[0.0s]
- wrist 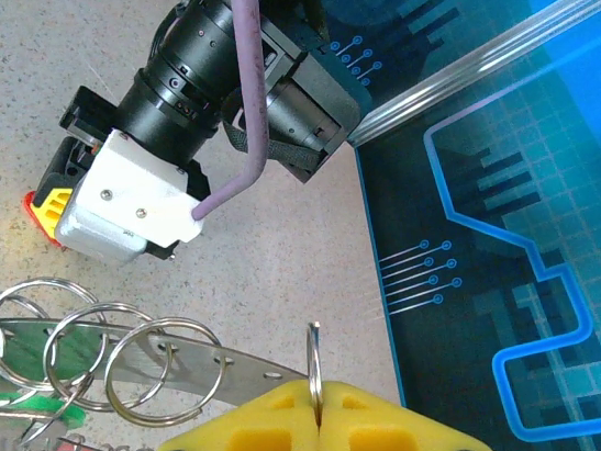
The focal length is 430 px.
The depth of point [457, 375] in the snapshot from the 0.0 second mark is 0.669 meters.
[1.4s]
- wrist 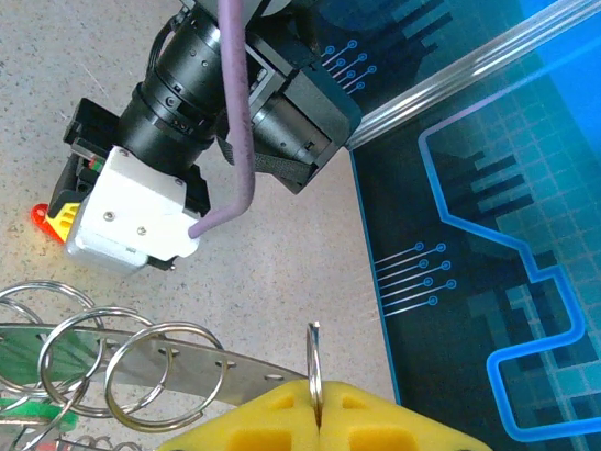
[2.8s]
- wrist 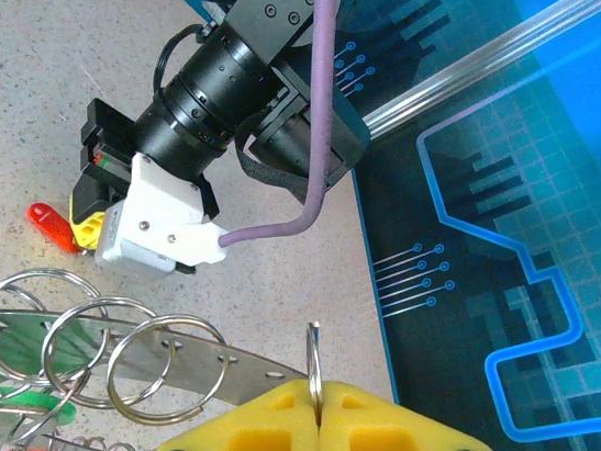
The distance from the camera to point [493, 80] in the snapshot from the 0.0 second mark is 0.843 meters.
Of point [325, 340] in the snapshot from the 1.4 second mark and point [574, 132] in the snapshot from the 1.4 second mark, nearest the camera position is point [325, 340] in the snapshot from the 1.4 second mark.
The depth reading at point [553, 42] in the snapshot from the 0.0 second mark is 0.792 meters.
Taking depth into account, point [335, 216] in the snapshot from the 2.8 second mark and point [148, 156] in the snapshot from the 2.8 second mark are 0.518 meters apart.
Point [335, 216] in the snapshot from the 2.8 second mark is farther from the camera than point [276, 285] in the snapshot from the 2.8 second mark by 0.232 meters.
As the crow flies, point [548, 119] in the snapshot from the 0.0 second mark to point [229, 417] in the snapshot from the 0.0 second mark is 0.831 meters.
